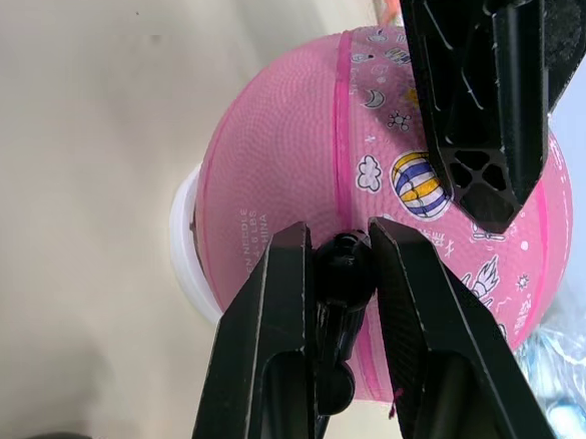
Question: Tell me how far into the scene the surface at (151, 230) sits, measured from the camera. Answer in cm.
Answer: I'd say 19.9 centimeters.

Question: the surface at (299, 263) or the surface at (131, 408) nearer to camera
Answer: The surface at (299, 263) is closer to the camera.

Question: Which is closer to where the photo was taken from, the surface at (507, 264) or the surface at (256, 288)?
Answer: The surface at (256, 288), it seems.

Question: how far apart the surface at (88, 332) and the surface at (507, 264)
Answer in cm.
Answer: Just about 16.4 centimeters.

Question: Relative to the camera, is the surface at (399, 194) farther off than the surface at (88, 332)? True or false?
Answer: false

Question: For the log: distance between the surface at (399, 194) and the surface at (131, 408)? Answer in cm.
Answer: roughly 14.9 centimeters

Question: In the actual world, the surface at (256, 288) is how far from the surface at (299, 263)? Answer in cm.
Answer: Somewhere around 1.0 centimeters.

